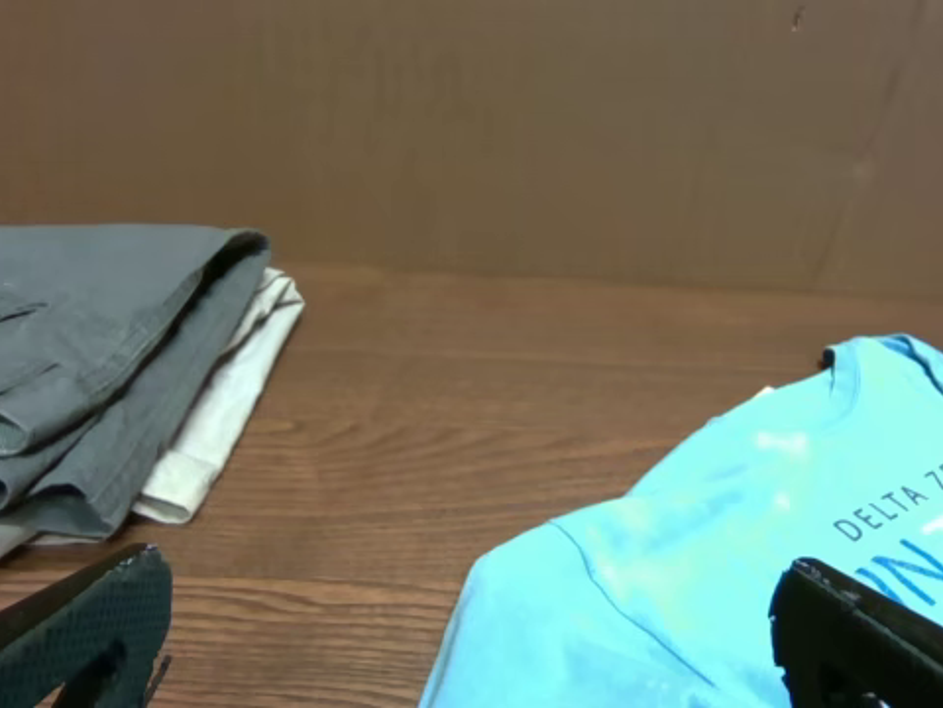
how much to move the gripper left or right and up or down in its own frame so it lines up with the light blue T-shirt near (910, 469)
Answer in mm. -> right 275; down 169
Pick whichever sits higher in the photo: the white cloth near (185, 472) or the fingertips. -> the white cloth near (185, 472)
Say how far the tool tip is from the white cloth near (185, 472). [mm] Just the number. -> 281
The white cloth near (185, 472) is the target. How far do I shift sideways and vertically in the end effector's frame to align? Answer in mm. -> left 152; down 128
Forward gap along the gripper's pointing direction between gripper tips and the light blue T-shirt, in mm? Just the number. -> 260
